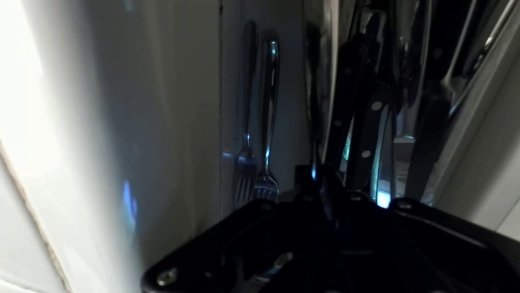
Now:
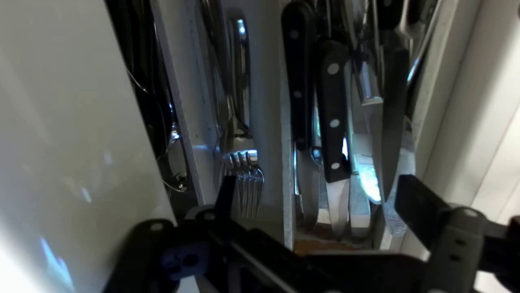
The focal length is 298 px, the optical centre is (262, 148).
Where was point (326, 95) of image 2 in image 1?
[364, 127]
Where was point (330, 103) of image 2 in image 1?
[366, 135]
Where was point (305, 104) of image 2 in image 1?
[343, 132]
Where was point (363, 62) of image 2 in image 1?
[403, 103]
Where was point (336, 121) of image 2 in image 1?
[368, 152]
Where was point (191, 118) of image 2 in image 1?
[224, 127]
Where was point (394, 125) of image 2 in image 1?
[422, 164]
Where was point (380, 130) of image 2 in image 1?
[408, 166]
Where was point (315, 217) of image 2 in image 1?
hidden
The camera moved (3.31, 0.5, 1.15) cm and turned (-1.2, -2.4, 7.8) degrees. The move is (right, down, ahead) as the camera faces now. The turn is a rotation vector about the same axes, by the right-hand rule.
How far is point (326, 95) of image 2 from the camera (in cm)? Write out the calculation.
Same point in image 1: (364, 127)
Lens distortion: small
With the camera's turn undone = (364, 127) rotated by (1.2, 2.4, -7.8) degrees = (374, 106)
Parallax in x = 374 − 326 = 48 px
Pixels from centre = 374 − 262 = 112 px
Depth = (focal length × move right − pixels from centre × move ahead) ÷ parallax = (298 × 3.31 − 112 × 1.15) ÷ 48 = (986.38 − 128.8) ÷ 48 = 857.58 ÷ 48 = 17.9 cm
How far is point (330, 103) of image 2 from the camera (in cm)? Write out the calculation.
Same point in image 1: (366, 135)
Lens distortion: small
With the camera's turn undone = (366, 135) rotated by (1.2, 2.4, -7.8) degrees = (377, 113)
Parallax in x = 377 − 330 = 47 px
Pixels from centre = 377 − 262 = 115 px
Depth = (focal length × move right − pixels from centre × move ahead) ÷ parallax = (298 × 3.31 − 115 × 1.15) ÷ 47 = (986.38 − 132.25) ÷ 47 = 854.13 ÷ 47 = 18.2 cm
